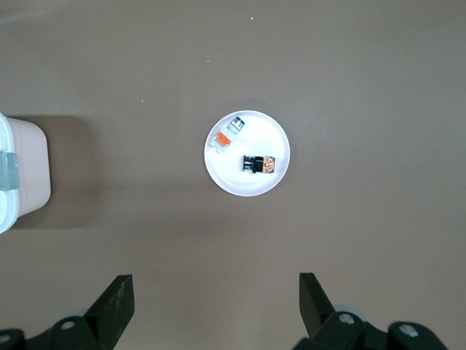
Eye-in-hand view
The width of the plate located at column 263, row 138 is 18.4 centimetres.
